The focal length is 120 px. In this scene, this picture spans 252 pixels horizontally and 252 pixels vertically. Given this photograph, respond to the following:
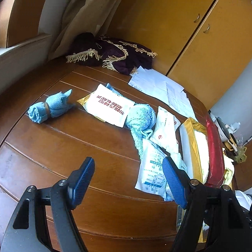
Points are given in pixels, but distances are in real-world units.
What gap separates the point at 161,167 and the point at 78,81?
267 millimetres

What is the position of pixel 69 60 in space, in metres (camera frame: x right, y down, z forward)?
(-0.183, -0.211, 0.314)

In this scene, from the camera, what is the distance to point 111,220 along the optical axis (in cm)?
12.0

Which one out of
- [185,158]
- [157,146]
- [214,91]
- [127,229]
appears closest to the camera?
[127,229]

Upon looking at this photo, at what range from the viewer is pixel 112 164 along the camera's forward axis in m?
0.176

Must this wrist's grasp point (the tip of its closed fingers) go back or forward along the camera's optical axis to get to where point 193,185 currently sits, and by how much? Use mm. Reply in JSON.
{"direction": "back", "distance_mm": 63}

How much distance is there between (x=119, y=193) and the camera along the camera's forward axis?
5.89 inches

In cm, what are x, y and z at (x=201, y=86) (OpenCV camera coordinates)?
(46.5, -24.6, 60.0)

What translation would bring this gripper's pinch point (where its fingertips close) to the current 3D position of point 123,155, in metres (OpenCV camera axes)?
(-0.007, 0.013, 0.062)

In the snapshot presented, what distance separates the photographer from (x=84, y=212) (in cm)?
11.4

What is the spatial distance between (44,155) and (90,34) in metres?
0.398

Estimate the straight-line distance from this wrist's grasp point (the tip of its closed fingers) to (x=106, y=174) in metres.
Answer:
0.055

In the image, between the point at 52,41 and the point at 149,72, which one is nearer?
the point at 52,41

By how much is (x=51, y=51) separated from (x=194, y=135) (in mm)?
479

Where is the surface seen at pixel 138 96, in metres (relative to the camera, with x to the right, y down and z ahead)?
(0.034, -0.084, 0.333)

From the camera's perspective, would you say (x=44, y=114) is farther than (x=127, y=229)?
Yes

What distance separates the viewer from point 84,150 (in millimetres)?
170

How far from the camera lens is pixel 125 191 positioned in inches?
6.10

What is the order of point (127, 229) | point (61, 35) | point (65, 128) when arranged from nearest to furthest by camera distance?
1. point (127, 229)
2. point (65, 128)
3. point (61, 35)

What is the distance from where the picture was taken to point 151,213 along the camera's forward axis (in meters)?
0.144

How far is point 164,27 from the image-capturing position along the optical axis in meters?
0.418

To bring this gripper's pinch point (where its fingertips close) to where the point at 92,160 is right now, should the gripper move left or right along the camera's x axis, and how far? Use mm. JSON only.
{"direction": "left", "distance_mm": 34}

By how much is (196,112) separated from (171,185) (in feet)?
1.609

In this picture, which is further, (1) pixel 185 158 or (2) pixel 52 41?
(2) pixel 52 41

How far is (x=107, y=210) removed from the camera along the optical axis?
128mm

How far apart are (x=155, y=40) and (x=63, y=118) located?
0.574m

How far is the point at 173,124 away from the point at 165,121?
1.9 centimetres
